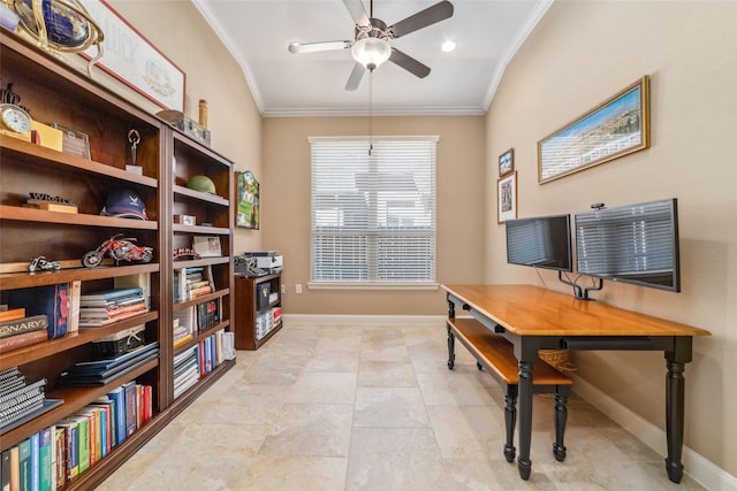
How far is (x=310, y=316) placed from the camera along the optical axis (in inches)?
146

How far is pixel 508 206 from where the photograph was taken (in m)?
3.00

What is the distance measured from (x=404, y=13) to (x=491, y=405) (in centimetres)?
331

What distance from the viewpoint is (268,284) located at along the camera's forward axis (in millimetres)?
3262

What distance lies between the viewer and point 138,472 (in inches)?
50.7

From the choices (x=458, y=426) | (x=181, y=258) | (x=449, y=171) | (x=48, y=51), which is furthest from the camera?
(x=449, y=171)

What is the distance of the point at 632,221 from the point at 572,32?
165 cm

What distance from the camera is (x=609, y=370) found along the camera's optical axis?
67.8 inches

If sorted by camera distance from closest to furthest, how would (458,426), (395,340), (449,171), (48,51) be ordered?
(48,51), (458,426), (395,340), (449,171)

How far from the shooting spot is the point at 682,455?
1.29m

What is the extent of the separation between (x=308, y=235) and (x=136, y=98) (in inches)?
88.5

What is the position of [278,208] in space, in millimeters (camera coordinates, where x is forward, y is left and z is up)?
(3754, 1263, 515)

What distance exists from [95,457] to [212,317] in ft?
3.57

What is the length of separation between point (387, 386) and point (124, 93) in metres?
2.69

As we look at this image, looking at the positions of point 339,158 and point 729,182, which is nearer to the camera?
point 729,182

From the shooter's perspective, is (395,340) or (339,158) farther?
(339,158)

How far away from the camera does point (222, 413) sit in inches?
68.4

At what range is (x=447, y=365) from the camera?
2.42 meters

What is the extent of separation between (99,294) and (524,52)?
12.6ft

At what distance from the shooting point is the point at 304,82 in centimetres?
332

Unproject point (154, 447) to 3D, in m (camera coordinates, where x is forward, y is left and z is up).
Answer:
(1.44, 1.14, -1.09)

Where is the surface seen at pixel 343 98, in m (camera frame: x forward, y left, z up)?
(3.51, 0.32, 1.92)

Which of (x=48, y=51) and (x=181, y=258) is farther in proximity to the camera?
(x=181, y=258)
